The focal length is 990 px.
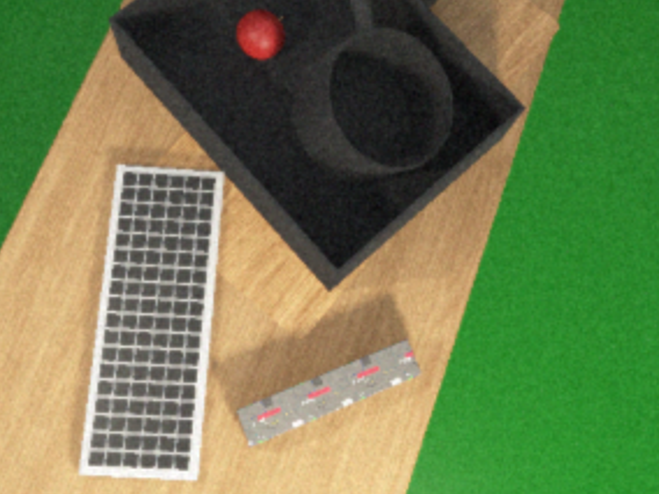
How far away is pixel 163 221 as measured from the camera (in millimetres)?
1191

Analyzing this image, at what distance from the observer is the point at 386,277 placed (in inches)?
47.85

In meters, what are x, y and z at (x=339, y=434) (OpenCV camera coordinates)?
(0.012, 0.215, 1.175)

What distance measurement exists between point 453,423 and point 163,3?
1.167 m

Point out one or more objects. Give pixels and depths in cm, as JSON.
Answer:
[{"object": "pot", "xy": [370, 86], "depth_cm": 122.2}, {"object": "box", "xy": [328, 393], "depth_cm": 114.3}, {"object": "keyboard", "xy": [154, 325], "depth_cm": 116.9}]

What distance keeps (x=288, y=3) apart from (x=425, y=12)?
0.205m

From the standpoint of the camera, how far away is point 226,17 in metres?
1.264

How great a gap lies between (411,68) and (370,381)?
0.379 meters

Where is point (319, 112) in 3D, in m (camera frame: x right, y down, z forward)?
(-0.012, -0.153, 1.111)

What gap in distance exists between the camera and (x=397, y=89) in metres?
1.241

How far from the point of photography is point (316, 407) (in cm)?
113.9

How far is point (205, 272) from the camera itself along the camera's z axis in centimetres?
118.2

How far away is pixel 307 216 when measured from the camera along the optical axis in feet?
4.000

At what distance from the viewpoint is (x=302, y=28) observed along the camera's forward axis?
1269mm
